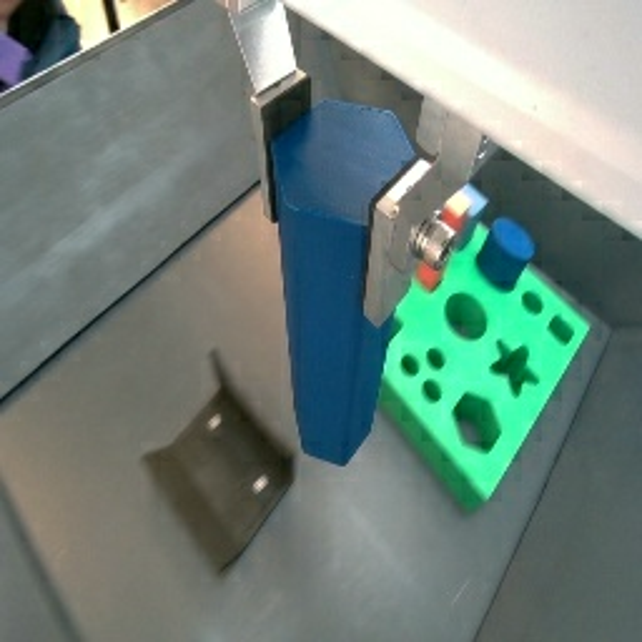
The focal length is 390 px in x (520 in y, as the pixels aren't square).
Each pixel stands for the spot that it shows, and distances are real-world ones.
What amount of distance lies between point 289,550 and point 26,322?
1.199ft

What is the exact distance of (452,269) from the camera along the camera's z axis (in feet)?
1.651

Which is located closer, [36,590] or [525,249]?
[36,590]

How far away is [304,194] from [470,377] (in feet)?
1.221

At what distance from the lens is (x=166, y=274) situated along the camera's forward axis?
0.537 m

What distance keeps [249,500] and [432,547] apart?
0.198 meters

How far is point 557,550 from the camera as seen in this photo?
0.384m

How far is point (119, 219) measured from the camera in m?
0.508

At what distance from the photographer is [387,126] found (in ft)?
0.452

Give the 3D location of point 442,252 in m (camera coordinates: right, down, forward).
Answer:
(0.035, -0.014, 0.107)

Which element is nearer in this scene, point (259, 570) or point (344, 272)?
point (344, 272)

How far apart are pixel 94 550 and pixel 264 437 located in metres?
0.193

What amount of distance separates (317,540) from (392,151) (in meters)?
0.353

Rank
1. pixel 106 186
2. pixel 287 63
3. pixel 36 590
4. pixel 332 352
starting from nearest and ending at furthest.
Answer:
pixel 287 63 → pixel 332 352 → pixel 36 590 → pixel 106 186

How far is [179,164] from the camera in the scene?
0.547 m

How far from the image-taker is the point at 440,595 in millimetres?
393

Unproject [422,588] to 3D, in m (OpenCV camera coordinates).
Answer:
(0.111, 0.204, 0.395)

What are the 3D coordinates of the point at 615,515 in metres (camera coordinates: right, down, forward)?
(0.292, 0.141, 0.375)

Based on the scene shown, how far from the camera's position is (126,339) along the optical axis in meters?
0.492

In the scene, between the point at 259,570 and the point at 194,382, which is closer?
the point at 259,570

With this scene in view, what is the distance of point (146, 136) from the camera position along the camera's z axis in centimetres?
52.4

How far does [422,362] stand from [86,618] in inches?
15.42

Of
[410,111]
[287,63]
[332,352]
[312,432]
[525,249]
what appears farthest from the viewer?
[410,111]
